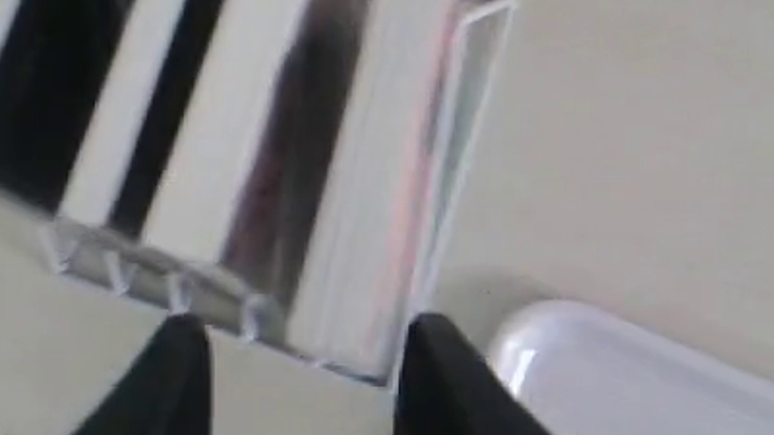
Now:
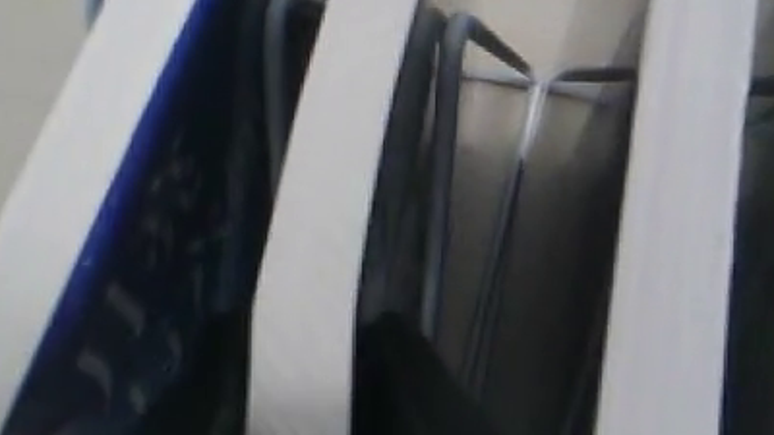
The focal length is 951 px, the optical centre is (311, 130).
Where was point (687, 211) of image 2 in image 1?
[157, 43]
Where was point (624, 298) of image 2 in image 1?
[123, 77]
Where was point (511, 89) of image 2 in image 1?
out of view
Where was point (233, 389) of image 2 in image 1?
on the gripper
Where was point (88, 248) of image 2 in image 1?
out of view
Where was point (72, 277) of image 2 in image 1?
out of view
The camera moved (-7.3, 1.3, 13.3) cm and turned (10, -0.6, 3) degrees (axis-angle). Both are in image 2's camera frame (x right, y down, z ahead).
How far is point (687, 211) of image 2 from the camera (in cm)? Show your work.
Same point in image 1: (157, 43)
Lens distortion: small
With the camera's turn undone = (157, 43) rotated by (-10, 0.6, -3) degrees = (167, 217)
Parallax in x = 167 - 687 = -520 px
Pixels from centre = 167 - 311 = -144 px
Depth = (focal length × move right - pixels from centre × move ahead) / parallax = (951 × (-7.3) - (-144) × 13.3) / (-520) = (-6942.3 - (-1915.2)) / (-520) = -5027.1 / (-520) = 9.7 cm
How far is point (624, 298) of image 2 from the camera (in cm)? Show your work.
Same point in image 1: (123, 77)
Lens distortion: small
With the camera's turn undone = (123, 77) rotated by (-10, 0.6, -3) degrees = (134, 253)
Parallax in x = 134 - 624 = -490 px
Pixels from centre = 134 - 311 = -177 px
Depth = (focal length × move right - pixels from centre × move ahead) / parallax = (951 × (-7.3) - (-177) × 13.3) / (-490) = (-6942.3 - (-2354.1)) / (-490) = -4588.2 / (-490) = 9.4 cm
